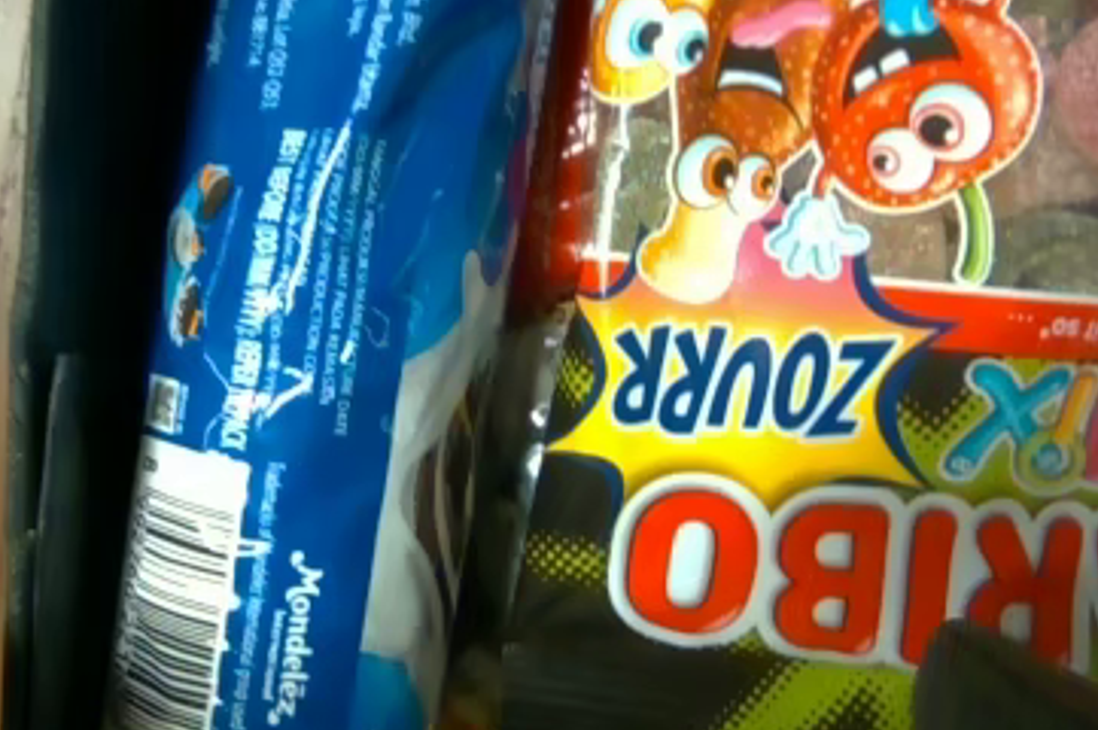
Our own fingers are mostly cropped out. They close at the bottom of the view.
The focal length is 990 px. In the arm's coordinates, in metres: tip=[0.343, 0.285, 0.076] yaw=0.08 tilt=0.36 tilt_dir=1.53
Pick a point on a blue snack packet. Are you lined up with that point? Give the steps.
Blue snack packet: pixel (378, 47)
Going straight down, the gripper lands at: (414, 656)
Error right in the image: about -0.004 m
Error up in the image: about 0.065 m
Image right, in the arm's axes = (cos(yaw), sin(yaw)) = (cos(0.08), sin(0.08)) = (0.997, 0.080)
Image up, in the arm's axes = (-sin(yaw), cos(yaw)) = (-0.080, 0.997)
Move = error right * image right + error up * image up = -0.004 * (0.997, 0.080) + 0.065 * (-0.080, 0.997) = (-0.009, 0.064) m
New position = tip + move = (0.343, 0.285) + (-0.009, 0.064) = (0.334, 0.349) m
Length of the move = sqrt((-0.009)^2 + 0.064^2) = 0.065 m
Lined up (within 0.02 m)? 0.065 >= 0.02, so no
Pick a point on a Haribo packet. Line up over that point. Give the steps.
Haribo packet: pixel (965, 208)
Going straight down, the gripper lands at: (414, 656)
Error right in the image: about 0.064 m
Error up in the image: about 0.049 m
Image right, in the arm's axes = (cos(yaw), sin(yaw)) = (cos(0.08), sin(0.08)) = (0.997, 0.080)
Image up, in the arm's axes = (-sin(yaw), cos(yaw)) = (-0.080, 0.997)
Move = error right * image right + error up * image up = 0.064 * (0.997, 0.080) + 0.049 * (-0.080, 0.997) = (0.060, 0.054) m
New position = tip + move = (0.343, 0.285) + (0.060, 0.054) = (0.403, 0.339) m
Length of the move = sqrt(0.060^2 + 0.054^2) = 0.081 m
Lined up already (within 0.02 m)? 0.081 >= 0.02, so no
